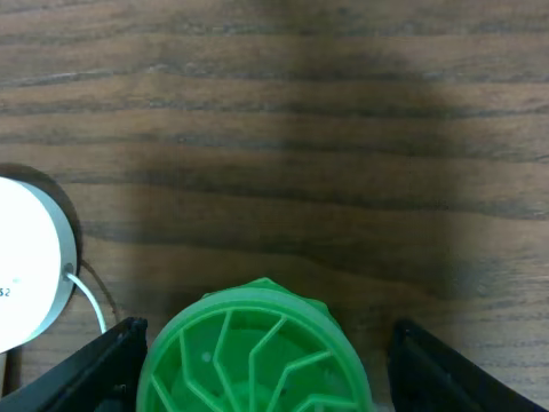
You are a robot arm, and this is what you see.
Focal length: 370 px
1. When you look at this picture and think about how far things are from the camera, which would you say is nearer, the spot at pixel (104, 378) or the spot at pixel (50, 238)?
The spot at pixel (104, 378)
2. how far the spot at pixel (128, 118) from the spot at pixel (50, 238)
40 mm
3. Which is farther out, the spot at pixel (469, 375) or the spot at pixel (365, 256)?
The spot at pixel (365, 256)
4. i need the depth for the spot at pixel (450, 76)
99 mm
